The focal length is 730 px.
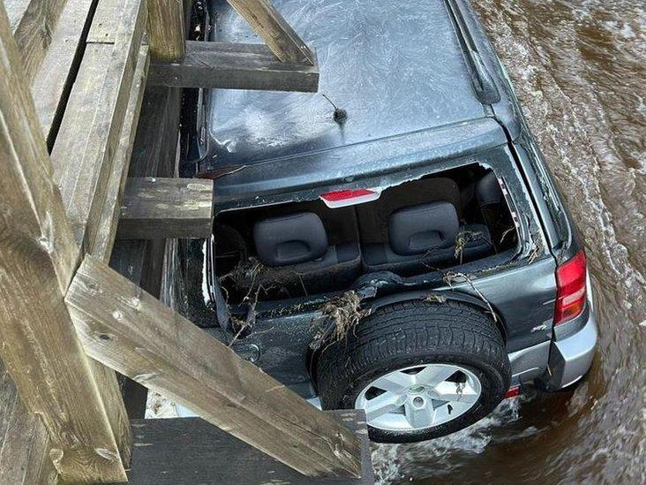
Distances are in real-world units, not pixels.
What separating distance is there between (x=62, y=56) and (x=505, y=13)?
5.93 m

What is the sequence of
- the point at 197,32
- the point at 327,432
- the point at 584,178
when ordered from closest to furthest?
the point at 327,432 → the point at 197,32 → the point at 584,178

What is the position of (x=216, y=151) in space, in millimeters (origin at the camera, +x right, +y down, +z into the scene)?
(-457, -391, 3170)

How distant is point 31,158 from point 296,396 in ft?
3.41

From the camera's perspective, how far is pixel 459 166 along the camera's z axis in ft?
9.88

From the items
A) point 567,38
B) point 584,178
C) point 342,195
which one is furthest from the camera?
point 567,38

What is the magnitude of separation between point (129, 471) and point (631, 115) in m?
5.30

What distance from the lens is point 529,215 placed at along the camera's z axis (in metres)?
3.11

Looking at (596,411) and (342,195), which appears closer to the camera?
(342,195)

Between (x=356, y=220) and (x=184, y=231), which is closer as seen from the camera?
(x=184, y=231)

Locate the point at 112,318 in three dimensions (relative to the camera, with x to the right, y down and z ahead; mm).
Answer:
(-438, 158, 1542)

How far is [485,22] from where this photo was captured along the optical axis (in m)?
7.19

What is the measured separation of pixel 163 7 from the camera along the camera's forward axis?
3.01 m

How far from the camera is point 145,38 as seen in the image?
3048mm

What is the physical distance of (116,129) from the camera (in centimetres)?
214

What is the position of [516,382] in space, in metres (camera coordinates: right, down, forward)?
(0.97, 0.71, 3.66)

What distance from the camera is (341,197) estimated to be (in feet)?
9.80

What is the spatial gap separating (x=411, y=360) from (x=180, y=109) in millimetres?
1684

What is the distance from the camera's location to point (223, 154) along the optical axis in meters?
3.15

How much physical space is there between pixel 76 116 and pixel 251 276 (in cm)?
153

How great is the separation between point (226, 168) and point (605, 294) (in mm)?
2815

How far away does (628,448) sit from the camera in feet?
12.9
